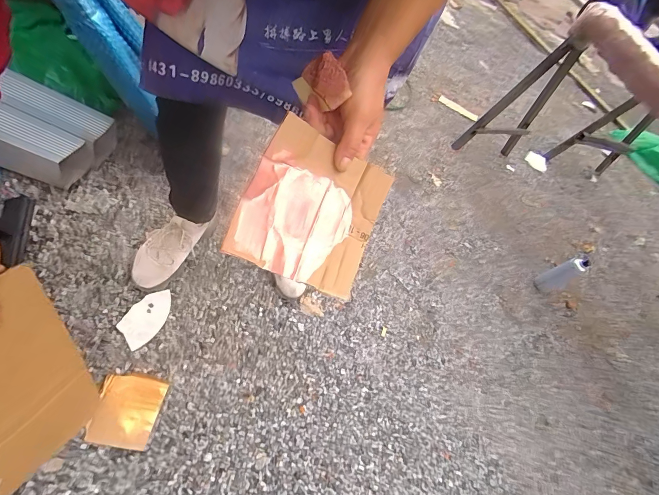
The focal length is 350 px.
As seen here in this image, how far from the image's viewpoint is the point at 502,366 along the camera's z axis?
1021 millimetres

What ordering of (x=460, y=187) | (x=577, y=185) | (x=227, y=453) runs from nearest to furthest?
1. (x=227, y=453)
2. (x=460, y=187)
3. (x=577, y=185)

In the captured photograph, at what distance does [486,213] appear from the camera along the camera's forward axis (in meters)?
1.339

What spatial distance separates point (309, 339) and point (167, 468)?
1.265ft

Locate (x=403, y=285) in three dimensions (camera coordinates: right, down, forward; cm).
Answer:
(22.5, 11.6, 105.8)

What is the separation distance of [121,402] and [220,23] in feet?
2.241

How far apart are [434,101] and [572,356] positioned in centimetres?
125.4

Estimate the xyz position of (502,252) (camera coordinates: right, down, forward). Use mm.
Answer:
(620, 16, 1250)

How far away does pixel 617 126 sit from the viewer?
2036mm

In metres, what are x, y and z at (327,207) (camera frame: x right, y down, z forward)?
(-0.002, -0.045, 0.392)

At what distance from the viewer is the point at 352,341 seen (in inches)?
35.95

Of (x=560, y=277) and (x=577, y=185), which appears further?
(x=577, y=185)

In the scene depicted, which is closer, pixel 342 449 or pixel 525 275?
pixel 342 449

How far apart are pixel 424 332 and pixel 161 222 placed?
779 millimetres

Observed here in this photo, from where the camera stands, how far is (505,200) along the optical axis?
141.3cm

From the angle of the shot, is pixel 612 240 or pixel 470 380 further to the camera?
pixel 612 240

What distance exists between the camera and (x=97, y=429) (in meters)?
0.648

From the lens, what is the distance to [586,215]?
148.9 centimetres

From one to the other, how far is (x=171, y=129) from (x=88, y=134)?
36.6 cm

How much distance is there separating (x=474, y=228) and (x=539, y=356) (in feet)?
1.522

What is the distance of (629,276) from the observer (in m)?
1.353

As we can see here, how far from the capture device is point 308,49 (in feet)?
1.598

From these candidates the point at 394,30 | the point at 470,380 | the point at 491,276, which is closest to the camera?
the point at 394,30
